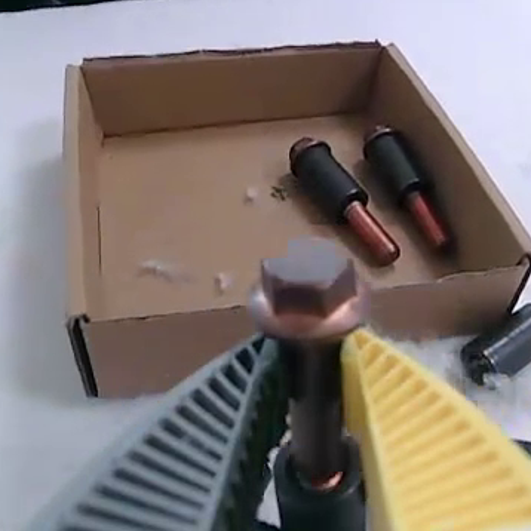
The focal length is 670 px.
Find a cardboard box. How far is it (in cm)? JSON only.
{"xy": [172, 135], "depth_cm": 33.5}
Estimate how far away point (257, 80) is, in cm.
33.0
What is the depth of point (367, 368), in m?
0.11
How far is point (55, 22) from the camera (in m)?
0.43
